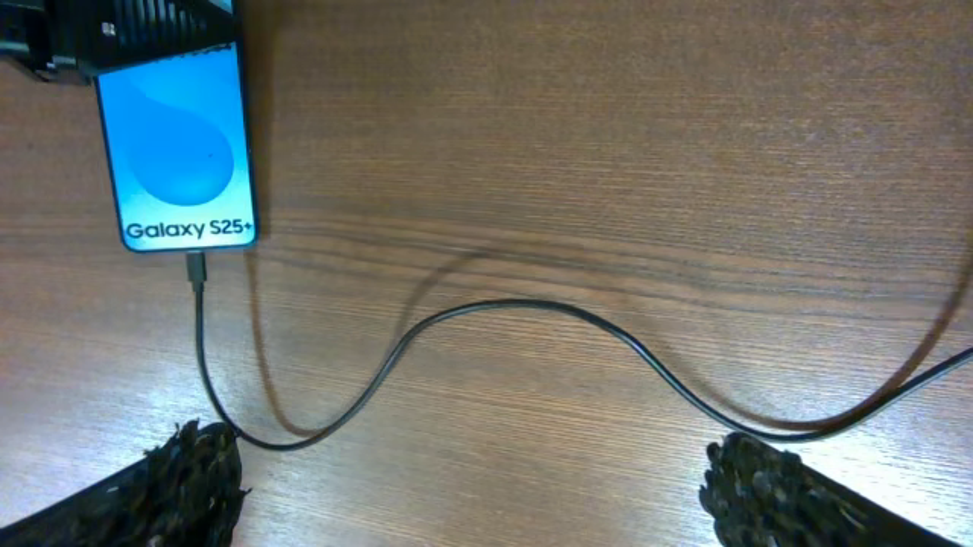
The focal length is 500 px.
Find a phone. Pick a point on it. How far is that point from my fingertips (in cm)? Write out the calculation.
Where the fingertips would meet: pixel (481, 453), depth ≈ 9.5 cm
Phone: pixel (171, 99), depth ≈ 29.8 cm
Ahead = object depth - fingertip depth = 29.8 - 9.5 = 20.3 cm
Right of the fingertips ≈ -18.9 cm
Down from the fingertips ≈ -14.0 cm
Straight-line distance = √(ahead² + right² + down²) = √(20.3² + (-18.9)² + (-14.0)²) = 31.1 cm
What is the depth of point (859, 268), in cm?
24.3
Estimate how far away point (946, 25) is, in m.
0.22
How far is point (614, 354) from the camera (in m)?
0.28
